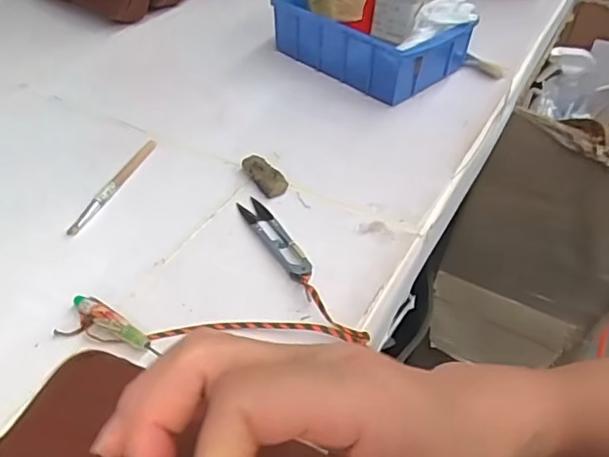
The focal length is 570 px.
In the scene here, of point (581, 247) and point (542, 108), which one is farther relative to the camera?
point (542, 108)

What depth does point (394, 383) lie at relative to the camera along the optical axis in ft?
0.566

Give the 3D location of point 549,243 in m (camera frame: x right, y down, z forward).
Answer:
(0.334, 0.021, 0.798)

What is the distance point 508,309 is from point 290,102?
1.800 feet

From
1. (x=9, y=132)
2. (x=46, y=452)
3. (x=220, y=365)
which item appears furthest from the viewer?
(x=9, y=132)

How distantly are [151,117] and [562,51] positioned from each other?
0.751 m

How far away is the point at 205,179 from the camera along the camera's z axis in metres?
0.515

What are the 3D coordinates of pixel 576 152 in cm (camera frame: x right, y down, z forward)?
(33.0, -9.2, 71.2)

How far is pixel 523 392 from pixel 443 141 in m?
0.353

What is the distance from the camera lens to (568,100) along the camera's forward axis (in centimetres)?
101.2

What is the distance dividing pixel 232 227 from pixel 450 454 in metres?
0.308

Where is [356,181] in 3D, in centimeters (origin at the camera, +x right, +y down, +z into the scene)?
(4.5, -4.2, 51.1)

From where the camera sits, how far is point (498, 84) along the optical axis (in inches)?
25.53

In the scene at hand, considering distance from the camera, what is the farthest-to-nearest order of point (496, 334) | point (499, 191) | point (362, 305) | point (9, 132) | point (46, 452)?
1. point (496, 334)
2. point (499, 191)
3. point (9, 132)
4. point (362, 305)
5. point (46, 452)

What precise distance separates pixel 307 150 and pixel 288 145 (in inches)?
0.87

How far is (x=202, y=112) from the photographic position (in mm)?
606

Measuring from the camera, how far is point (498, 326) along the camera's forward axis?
3.128ft

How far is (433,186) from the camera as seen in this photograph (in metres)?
0.499

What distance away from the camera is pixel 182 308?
40.2cm

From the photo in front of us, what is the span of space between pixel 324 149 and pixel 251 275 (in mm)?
167

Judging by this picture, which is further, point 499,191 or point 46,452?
point 499,191

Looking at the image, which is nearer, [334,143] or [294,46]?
[334,143]

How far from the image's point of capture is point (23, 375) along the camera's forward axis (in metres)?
0.357
